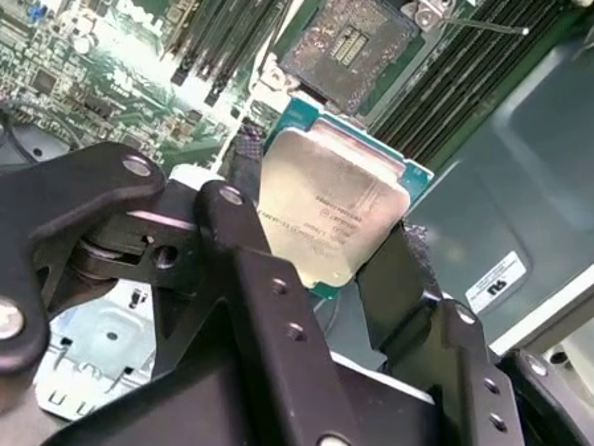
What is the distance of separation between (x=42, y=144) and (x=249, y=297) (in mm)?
294

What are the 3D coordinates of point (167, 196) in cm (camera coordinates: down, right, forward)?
(-0.5, -2.7, 10.9)

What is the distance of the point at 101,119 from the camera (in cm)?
31.0

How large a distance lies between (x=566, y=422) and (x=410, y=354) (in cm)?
3.3

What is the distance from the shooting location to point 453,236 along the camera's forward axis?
0.920ft

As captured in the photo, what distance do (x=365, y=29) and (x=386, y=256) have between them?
0.174 m

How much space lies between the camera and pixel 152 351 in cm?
29.6

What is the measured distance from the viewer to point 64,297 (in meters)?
0.094

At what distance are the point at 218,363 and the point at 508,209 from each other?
21.3 cm

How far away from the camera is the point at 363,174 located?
0.141m

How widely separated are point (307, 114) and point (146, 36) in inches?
7.34

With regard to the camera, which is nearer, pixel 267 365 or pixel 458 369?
pixel 267 365

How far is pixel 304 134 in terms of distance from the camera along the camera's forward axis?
0.137 metres

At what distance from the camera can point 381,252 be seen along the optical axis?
0.152 meters

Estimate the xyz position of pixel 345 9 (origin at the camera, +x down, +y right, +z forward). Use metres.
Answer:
(-0.110, 0.025, 0.277)

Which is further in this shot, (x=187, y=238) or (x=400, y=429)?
(x=187, y=238)

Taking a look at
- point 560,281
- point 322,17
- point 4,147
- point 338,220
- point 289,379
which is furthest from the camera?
point 4,147

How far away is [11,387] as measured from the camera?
0.193ft

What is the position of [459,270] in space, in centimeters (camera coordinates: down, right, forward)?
(2.3, 8.0, 25.9)

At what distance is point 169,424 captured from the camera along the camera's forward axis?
62 millimetres

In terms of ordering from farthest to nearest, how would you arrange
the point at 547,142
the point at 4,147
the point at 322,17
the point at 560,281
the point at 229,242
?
the point at 4,147 → the point at 322,17 → the point at 547,142 → the point at 560,281 → the point at 229,242

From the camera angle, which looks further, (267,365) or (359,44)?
(359,44)

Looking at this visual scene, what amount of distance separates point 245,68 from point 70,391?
0.219 meters
